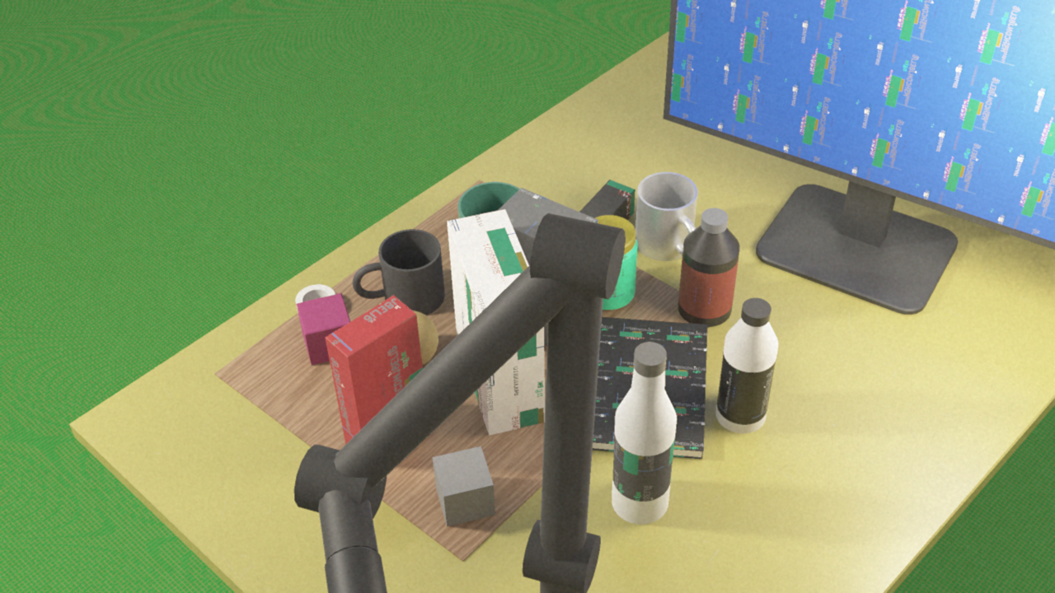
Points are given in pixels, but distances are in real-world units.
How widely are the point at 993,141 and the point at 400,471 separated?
2.462 ft

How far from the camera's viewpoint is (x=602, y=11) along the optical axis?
370.4 centimetres

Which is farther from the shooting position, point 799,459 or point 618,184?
point 618,184

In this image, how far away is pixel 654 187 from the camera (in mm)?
1630

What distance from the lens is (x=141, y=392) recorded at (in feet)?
4.882

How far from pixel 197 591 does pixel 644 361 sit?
1.447 m

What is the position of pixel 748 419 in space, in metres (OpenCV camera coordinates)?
(0.243, 0.135, 1.411)

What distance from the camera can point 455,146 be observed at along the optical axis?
327.6 centimetres

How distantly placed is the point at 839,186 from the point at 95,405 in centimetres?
167.3

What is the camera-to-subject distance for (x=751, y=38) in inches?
59.59

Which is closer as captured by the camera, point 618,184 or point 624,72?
point 618,184

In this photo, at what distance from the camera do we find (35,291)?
9.612 ft

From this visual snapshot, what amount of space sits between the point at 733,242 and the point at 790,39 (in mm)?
245

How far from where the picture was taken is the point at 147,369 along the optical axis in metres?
2.752

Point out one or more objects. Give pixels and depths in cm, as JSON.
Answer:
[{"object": "bottle", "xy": [644, 441], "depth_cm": 124.8}, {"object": "monitor", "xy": [879, 125], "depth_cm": 149.6}]

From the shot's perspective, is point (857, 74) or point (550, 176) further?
point (550, 176)

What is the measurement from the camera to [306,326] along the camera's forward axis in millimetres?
1480

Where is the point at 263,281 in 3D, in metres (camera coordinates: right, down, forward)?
(-0.603, -0.035, 2.938)
